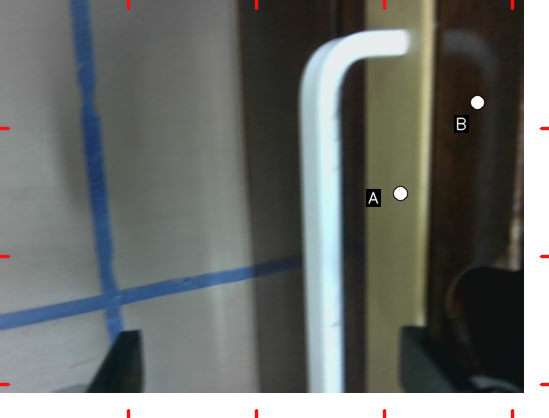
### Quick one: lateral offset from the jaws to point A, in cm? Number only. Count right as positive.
4.3

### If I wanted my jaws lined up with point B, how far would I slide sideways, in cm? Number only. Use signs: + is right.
5.4

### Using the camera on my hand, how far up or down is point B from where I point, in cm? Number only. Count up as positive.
8.5

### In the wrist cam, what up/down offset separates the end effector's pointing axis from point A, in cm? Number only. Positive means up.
5.7

